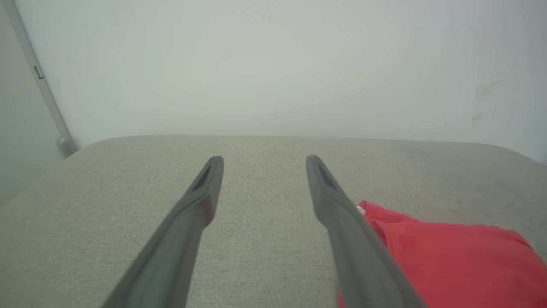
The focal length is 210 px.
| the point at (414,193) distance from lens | 0.33 meters |
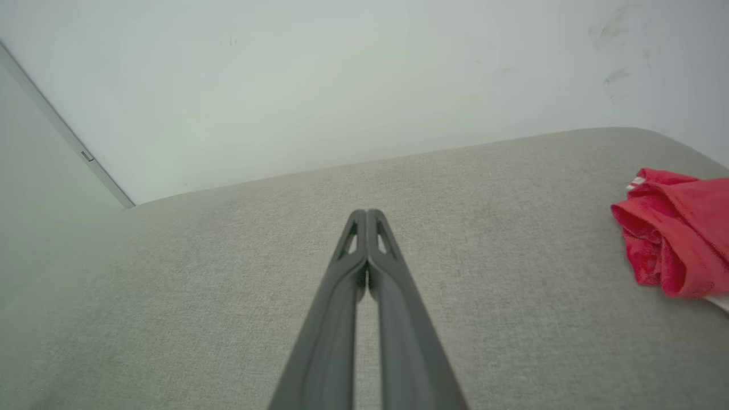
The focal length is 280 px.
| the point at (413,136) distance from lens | 0.65 meters |
